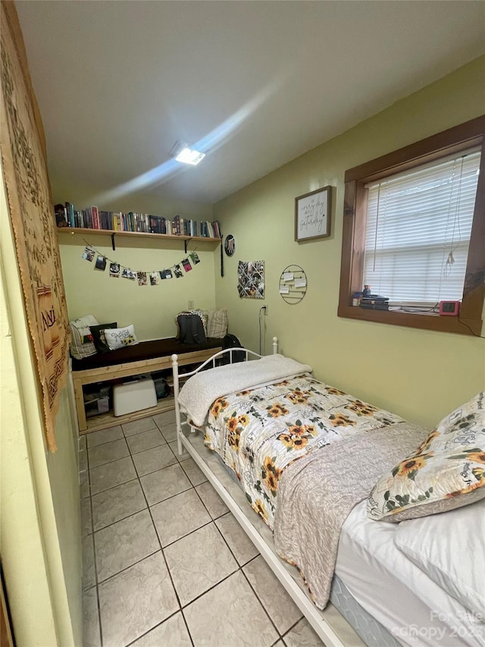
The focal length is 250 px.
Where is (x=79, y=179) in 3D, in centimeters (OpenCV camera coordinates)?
(-163, -143, 250)

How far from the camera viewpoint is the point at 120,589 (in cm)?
122

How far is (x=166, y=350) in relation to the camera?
2748 millimetres

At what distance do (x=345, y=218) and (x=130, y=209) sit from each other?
2338mm

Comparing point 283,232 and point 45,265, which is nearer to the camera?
point 45,265

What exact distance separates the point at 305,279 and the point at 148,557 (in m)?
2.14

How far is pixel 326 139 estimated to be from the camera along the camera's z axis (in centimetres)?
189

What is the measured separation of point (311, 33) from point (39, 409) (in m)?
1.74

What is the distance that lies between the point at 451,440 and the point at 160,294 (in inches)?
117

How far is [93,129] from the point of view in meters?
1.71

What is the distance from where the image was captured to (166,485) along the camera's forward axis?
5.99 feet

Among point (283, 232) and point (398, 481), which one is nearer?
point (398, 481)

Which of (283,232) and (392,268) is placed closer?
(392,268)

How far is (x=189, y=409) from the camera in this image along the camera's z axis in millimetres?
1878

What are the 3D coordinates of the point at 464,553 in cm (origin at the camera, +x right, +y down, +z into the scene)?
(57, 59, 64)

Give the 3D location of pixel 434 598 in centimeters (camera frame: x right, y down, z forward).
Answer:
(51, 73, 67)

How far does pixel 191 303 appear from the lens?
3.37 m

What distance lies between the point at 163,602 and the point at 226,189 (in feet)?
10.7

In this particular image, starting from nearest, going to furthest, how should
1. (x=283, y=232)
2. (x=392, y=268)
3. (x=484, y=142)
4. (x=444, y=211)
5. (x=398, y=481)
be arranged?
(x=398, y=481) → (x=484, y=142) → (x=444, y=211) → (x=392, y=268) → (x=283, y=232)

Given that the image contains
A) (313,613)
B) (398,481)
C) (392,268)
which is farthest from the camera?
(392,268)

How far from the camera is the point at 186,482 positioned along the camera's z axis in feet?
6.07

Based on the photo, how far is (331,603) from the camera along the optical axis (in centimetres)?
102

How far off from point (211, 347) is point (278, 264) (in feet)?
4.05
